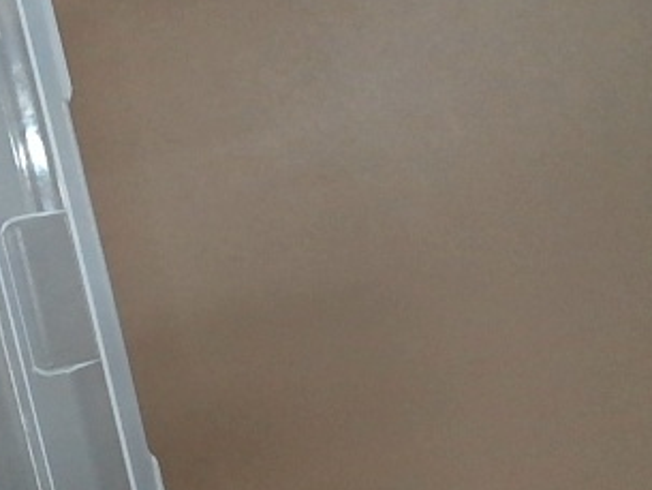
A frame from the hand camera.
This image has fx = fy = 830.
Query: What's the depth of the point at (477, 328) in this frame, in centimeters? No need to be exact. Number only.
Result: 62
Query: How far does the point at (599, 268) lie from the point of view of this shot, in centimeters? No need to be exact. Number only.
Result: 62
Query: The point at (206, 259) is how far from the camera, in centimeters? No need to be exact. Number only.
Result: 60
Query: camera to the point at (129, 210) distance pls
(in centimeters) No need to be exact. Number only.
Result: 60
